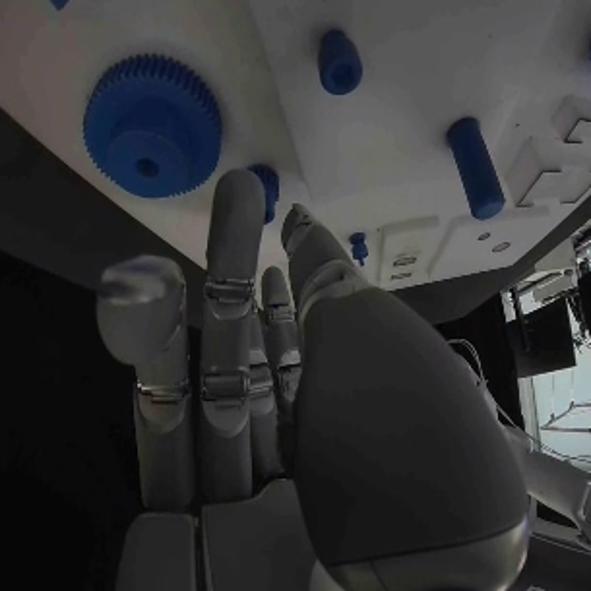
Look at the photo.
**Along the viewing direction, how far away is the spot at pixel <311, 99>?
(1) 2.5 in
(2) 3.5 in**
2

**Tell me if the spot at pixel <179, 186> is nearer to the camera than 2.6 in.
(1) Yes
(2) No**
2

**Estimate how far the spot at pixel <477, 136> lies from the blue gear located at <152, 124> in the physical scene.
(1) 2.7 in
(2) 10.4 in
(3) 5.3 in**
3

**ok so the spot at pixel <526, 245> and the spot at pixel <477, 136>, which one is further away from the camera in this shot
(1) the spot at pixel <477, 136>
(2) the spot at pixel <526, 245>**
2

